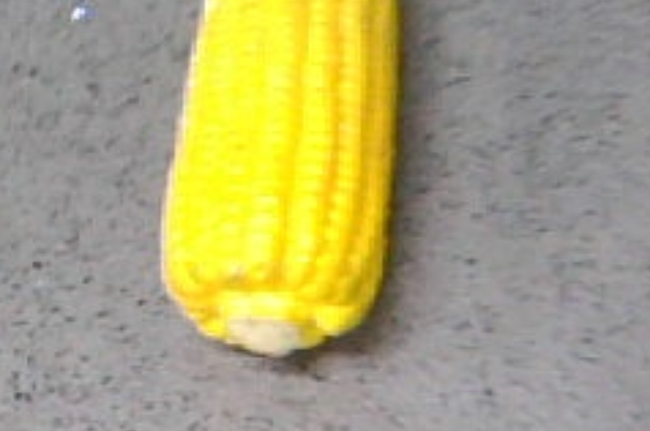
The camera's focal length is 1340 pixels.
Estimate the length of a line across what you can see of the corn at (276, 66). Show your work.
Physical span ≈ 5.0 cm
Endpoints: (193, 61), (397, 75)
Apparent span = √((397 - 193)² + (75 - 61)²) = 204 px
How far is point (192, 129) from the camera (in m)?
0.311
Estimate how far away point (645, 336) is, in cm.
32.7
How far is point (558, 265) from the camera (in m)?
0.337
